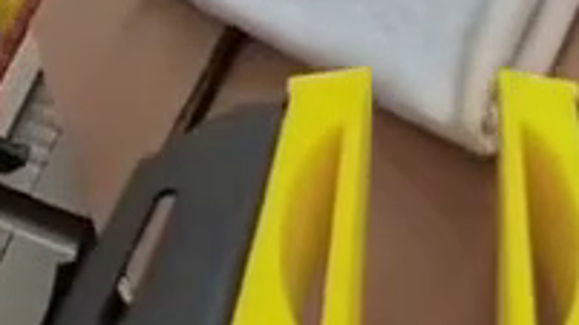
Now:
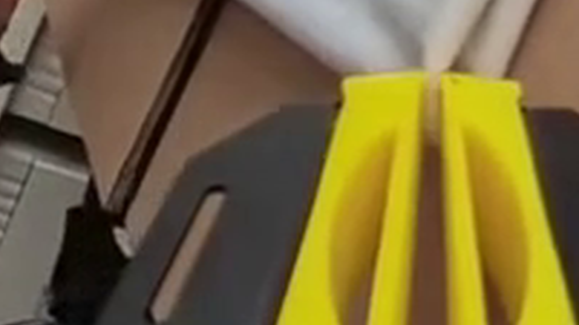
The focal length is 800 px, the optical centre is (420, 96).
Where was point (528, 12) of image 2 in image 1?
[565, 34]
